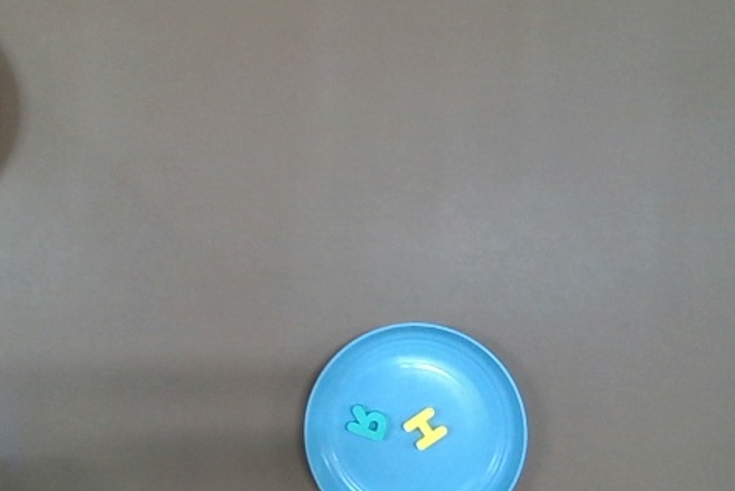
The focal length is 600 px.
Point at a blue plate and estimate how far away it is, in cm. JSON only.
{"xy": [414, 434], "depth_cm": 55.2}
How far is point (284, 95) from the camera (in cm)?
56.7
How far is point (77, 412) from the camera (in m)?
0.580
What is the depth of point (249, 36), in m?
0.569
